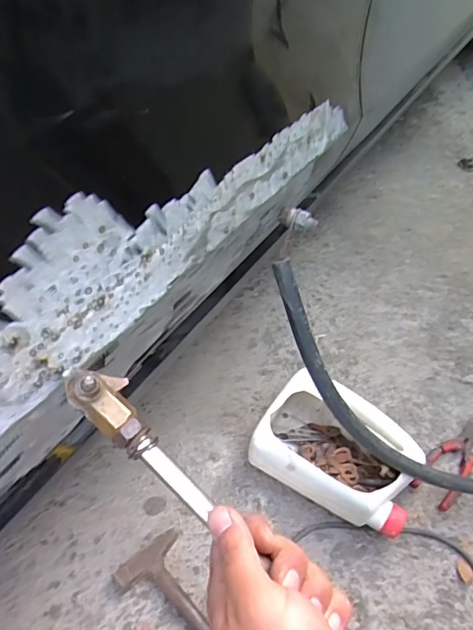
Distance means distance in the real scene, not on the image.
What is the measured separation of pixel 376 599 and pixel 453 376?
1.309 feet

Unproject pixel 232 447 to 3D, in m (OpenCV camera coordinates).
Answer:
(-0.007, 0.212, 0.757)

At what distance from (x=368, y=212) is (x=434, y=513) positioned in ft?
2.31

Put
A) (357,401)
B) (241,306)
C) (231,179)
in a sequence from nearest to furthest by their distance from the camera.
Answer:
1. (231,179)
2. (357,401)
3. (241,306)

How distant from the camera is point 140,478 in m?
0.72

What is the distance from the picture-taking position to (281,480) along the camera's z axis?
702mm

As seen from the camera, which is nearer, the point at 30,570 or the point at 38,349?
the point at 38,349

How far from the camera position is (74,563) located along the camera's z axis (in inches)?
25.07

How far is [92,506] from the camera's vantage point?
2.255 ft

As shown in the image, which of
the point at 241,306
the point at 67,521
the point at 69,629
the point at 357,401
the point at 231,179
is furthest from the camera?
the point at 241,306

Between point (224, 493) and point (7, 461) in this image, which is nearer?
point (7, 461)

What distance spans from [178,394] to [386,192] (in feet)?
2.47

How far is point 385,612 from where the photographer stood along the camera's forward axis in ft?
1.99

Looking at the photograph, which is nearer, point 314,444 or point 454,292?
point 314,444

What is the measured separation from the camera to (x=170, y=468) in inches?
11.83

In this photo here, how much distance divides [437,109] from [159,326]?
4.701ft

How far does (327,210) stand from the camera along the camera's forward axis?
44.04 inches

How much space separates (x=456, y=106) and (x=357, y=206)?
2.212 feet

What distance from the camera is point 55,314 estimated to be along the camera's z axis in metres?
0.30

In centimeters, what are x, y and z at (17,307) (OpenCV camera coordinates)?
(-12.8, -0.4, 27.8)

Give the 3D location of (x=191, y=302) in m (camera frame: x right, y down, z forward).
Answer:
(-0.045, -0.012, 0.468)

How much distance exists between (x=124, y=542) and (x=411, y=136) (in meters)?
1.29

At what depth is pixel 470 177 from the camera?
49.54 inches
